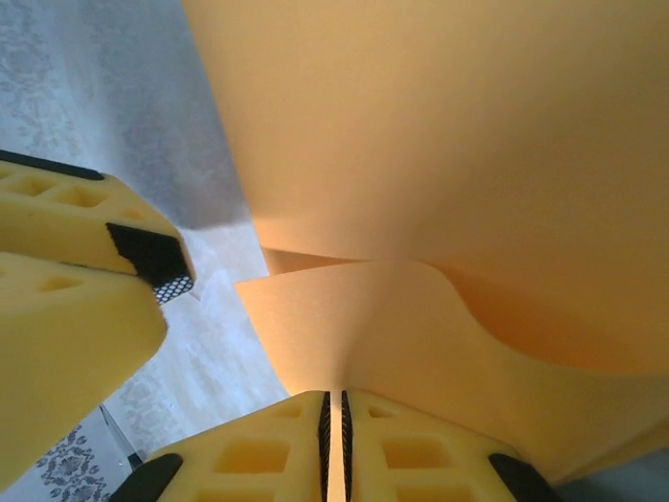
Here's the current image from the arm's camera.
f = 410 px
| measured depth of the spot at pixel column 234, row 271 | 12.1 cm |
| which nearer the spot at pixel column 402, row 270 or the spot at pixel column 270, row 209 | the spot at pixel column 402, row 270 |
| measured depth of the spot at pixel column 282, row 67 | 7.7 cm |
| the spot at pixel column 286, row 228 camera depth | 9.2 cm |
| camera range to the spot at pixel column 333, row 412 | 10.0 cm |
